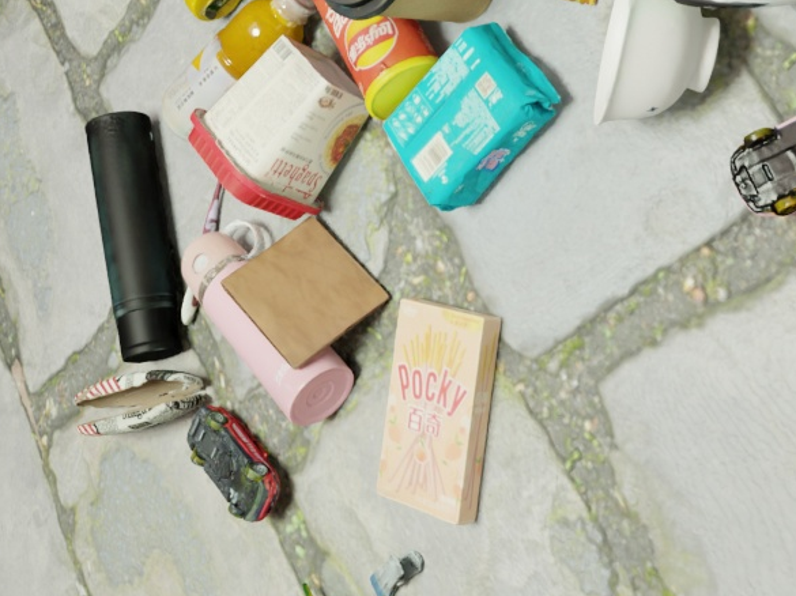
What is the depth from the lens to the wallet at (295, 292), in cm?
104.8
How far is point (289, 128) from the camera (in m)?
1.01
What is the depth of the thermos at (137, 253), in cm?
124.4
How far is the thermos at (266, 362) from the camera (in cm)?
109.0
